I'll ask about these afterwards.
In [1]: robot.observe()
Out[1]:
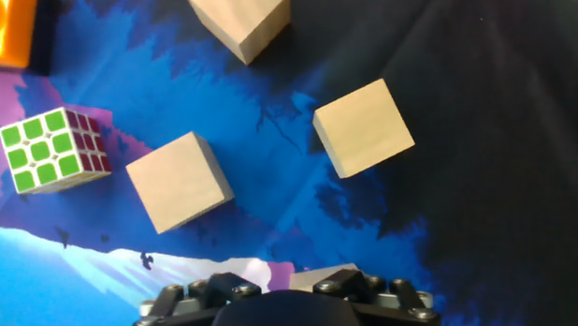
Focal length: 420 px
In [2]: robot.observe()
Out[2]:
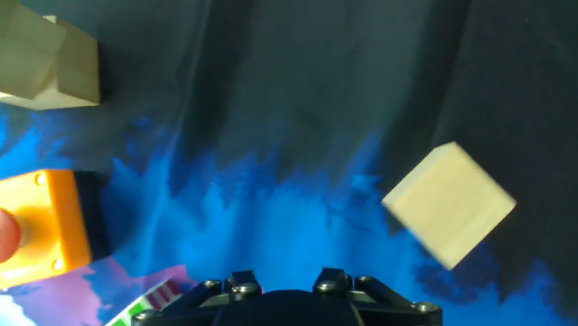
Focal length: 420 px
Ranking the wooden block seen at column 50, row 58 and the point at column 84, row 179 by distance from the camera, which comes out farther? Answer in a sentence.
From the camera's viewpoint, the farther of the wooden block seen at column 50, row 58 and the point at column 84, row 179 is the point at column 84, row 179.

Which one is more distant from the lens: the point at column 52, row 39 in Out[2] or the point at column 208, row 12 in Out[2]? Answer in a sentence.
Given the point at column 52, row 39 in Out[2] and the point at column 208, row 12 in Out[2], the farther one from the lens is the point at column 208, row 12 in Out[2].

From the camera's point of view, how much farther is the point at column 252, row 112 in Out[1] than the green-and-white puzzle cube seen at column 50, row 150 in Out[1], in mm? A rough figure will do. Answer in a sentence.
The distance from the camera to the point at column 252, row 112 in Out[1] exceeds that to the green-and-white puzzle cube seen at column 50, row 150 in Out[1] by 56 mm.

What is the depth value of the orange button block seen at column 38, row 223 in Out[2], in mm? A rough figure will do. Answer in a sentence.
The orange button block seen at column 38, row 223 in Out[2] lies at roughly 315 mm from the camera.

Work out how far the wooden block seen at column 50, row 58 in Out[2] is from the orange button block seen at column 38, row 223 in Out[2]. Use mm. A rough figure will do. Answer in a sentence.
The distance separating the wooden block seen at column 50, row 58 in Out[2] and the orange button block seen at column 38, row 223 in Out[2] is roughly 122 mm.

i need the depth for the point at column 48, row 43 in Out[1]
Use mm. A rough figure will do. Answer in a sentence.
Along the camera's viewing axis, the point at column 48, row 43 in Out[1] is 391 mm out.

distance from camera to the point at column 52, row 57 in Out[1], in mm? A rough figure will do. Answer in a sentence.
Seen from the camera, the point at column 52, row 57 in Out[1] lies at a depth of 391 mm.

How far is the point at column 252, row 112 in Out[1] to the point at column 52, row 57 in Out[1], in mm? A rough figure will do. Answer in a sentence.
Between the point at column 252, row 112 in Out[1] and the point at column 52, row 57 in Out[1], the distance is 190 mm.

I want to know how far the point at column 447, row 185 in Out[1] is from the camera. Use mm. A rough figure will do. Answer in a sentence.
The point at column 447, row 185 in Out[1] has a depth from the camera of 384 mm.

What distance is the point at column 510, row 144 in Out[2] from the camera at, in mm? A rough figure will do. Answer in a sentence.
Relative to the camera, the point at column 510, row 144 in Out[2] sits at a depth of 345 mm.

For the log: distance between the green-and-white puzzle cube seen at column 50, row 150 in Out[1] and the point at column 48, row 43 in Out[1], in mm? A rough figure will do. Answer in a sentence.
As the crow flies, the green-and-white puzzle cube seen at column 50, row 150 in Out[1] to the point at column 48, row 43 in Out[1] is 121 mm.

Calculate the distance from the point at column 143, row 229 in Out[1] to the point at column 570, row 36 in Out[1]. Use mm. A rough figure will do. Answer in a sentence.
The point at column 143, row 229 in Out[1] and the point at column 570, row 36 in Out[1] are 432 mm apart.

